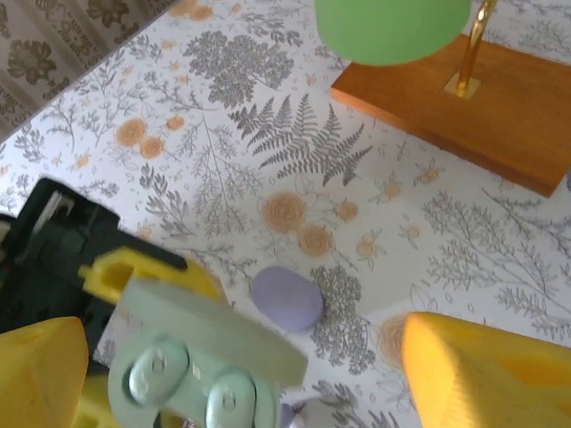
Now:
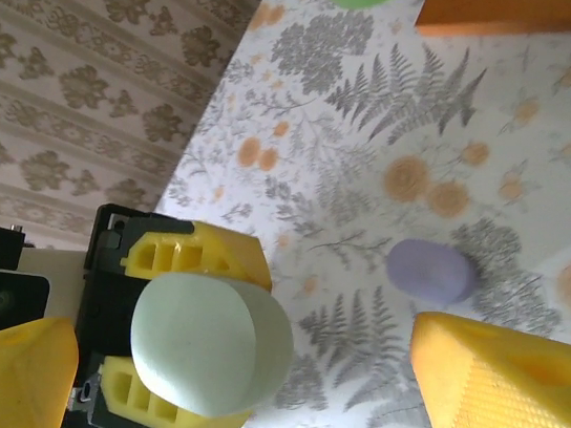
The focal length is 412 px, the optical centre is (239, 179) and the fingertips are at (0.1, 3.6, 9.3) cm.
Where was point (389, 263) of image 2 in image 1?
[253, 283]
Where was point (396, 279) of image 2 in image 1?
[258, 299]
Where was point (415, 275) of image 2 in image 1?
[277, 299]
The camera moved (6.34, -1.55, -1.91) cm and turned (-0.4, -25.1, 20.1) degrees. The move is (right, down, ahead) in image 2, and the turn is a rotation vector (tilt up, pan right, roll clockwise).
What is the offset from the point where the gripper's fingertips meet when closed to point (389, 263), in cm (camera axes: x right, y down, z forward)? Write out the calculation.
In image 1: (253, 283)
Lens distortion: small
Corrected for the turn = (253, 283) rotated by (0.4, 25.1, -20.1) degrees = (487, 247)
Parallax in x = 487 − 389 = 98 px
Pixels from centre = 487 − 239 = 248 px
Depth = (focal length × move right − pixels from centre × move ahead) ÷ parallax = (412 × 6.34 − 248 × (-1.91)) ÷ 98 = (2612.08 − (-473.68)) ÷ 98 = 3085.76 ÷ 98 = 31.5 cm
Right of the camera ≈ 11.6 cm
Down from the camera ≈ 6.5 cm
Offset = (right, down, depth) − fingertips = (11.6, 6.5, 31.5) − (0.1, 3.6, 9.3) = (11.5, 2.9, 22.2) cm
Is that point where the fingertips would close? no
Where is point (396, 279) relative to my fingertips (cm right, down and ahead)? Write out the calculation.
In image 1: (258, 299)
Lens distortion: small
Corrected for the turn = (258, 299) rotated by (0.4, 25.1, -20.1) degrees = (501, 263)
Parallax in x = 501 − 396 = 105 px
Pixels from centre = 501 − 239 = 262 px
Depth = (focal length × move right − pixels from centre × move ahead) ÷ parallax = (412 × 6.34 − 262 × (-1.91)) ÷ 105 = (2612.08 − (-500.42)) ÷ 105 = 3112.5 ÷ 105 = 29.6 cm
Right of the camera ≈ 11.4 cm
Down from the camera ≈ 7.3 cm
Offset = (right, down, depth) − fingertips = (11.4, 7.3, 29.6) − (0.1, 3.6, 9.3) = (11.3, 3.7, 20.3) cm
Is that point where the fingertips would close? no
